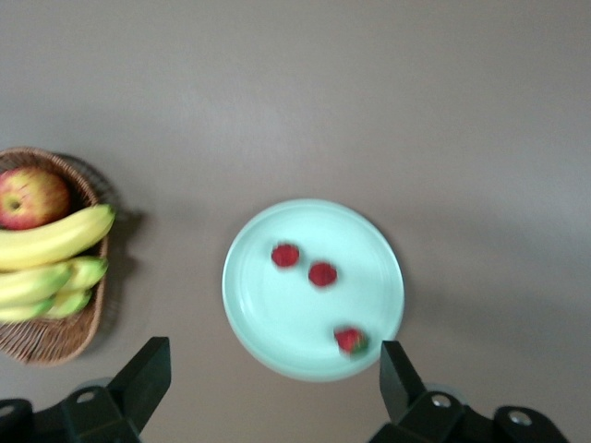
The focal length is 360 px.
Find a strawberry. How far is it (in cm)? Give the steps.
Pixel: (352, 339)
Edge pixels: (336, 341), (367, 341)
Size in pixels = 367 - 336 = 31 px
True size: about 3.5 cm
Distance from the camera = focal length * true size / size in pixels = 360 * 3.5 / 31 = 40.6 cm
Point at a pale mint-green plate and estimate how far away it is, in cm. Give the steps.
Pixel: (283, 318)
Edge pixels: (313, 199), (313, 380)
Size in pixels = 380 - 199 = 181 px
True size: about 20.3 cm
Distance from the camera = focal length * true size / size in pixels = 360 * 20.3 / 181 = 40.4 cm
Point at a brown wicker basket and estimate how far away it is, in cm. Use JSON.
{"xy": [35, 341], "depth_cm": 47.9}
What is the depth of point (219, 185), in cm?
41.7
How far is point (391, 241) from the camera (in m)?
0.39
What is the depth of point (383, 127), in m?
0.37
